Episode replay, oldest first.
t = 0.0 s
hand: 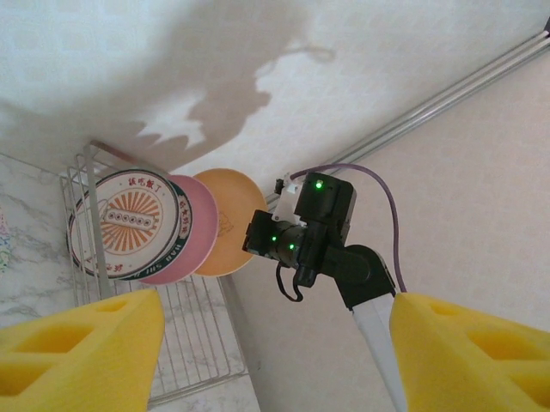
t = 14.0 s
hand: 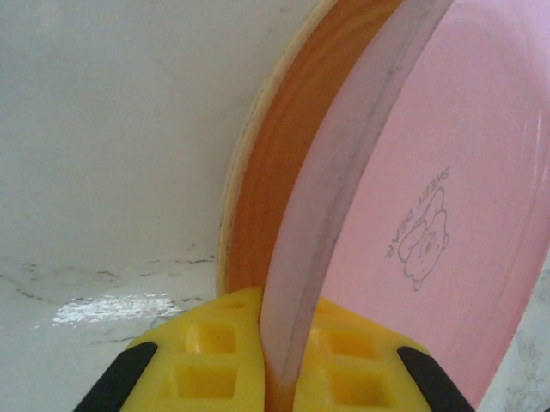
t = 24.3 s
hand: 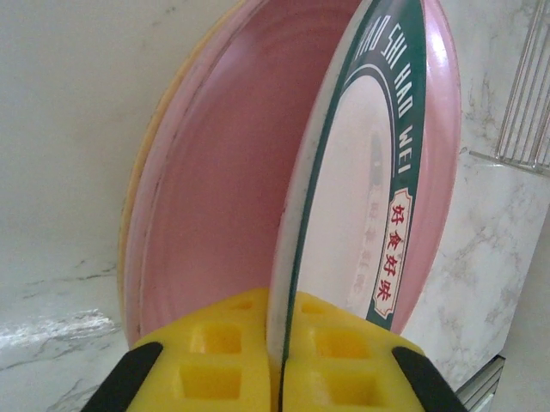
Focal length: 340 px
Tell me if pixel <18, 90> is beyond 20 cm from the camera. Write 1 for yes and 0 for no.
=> 0
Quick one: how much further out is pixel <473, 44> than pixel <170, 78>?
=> approximately 13.4 cm
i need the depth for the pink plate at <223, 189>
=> approximately 13.0 cm
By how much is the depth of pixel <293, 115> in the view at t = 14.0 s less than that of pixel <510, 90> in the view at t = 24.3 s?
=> 21.1 cm
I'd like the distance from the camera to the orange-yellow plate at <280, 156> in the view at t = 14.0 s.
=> approximately 10.7 cm
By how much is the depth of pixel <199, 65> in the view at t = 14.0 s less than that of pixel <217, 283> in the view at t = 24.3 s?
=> 4.3 cm
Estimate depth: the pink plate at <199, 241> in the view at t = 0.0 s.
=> approximately 54.3 cm
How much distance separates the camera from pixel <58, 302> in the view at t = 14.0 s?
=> approximately 9.1 cm
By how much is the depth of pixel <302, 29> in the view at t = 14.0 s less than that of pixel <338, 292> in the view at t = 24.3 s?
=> 7.7 cm
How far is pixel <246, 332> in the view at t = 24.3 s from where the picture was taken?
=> approximately 6.9 cm
